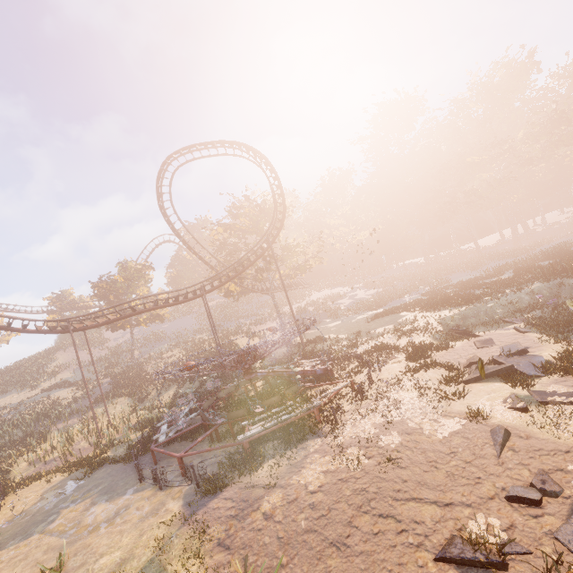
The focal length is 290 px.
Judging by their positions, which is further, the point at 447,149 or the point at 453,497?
the point at 447,149

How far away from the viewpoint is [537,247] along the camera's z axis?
5084 centimetres

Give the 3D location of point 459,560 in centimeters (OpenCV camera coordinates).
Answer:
(322, 508, 532)

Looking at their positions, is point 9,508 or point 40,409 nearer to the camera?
point 9,508

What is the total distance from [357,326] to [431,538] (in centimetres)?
2567

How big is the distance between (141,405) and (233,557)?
27276mm

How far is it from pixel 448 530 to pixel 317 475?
12.2ft

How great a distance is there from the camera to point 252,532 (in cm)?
745

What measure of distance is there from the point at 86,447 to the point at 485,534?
24.8 m

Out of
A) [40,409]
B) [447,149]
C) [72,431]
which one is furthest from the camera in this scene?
[447,149]

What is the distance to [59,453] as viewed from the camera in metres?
21.0

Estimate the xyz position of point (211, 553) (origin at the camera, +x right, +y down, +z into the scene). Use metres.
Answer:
(-1.90, 6.79, 7.28)

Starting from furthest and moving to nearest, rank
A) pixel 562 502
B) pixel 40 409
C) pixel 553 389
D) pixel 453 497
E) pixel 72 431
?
1. pixel 40 409
2. pixel 72 431
3. pixel 553 389
4. pixel 453 497
5. pixel 562 502

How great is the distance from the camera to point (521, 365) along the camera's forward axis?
1187 centimetres

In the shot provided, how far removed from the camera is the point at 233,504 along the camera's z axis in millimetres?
8820

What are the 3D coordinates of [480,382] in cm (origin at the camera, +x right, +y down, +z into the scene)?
(810, 402, 1197)

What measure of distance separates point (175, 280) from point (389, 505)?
75591mm

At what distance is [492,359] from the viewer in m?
13.1

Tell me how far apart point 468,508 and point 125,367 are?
4706cm

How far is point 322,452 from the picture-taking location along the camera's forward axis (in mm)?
9984

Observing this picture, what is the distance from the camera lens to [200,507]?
9.16m

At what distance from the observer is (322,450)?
1009 centimetres

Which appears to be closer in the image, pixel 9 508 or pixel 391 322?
pixel 9 508
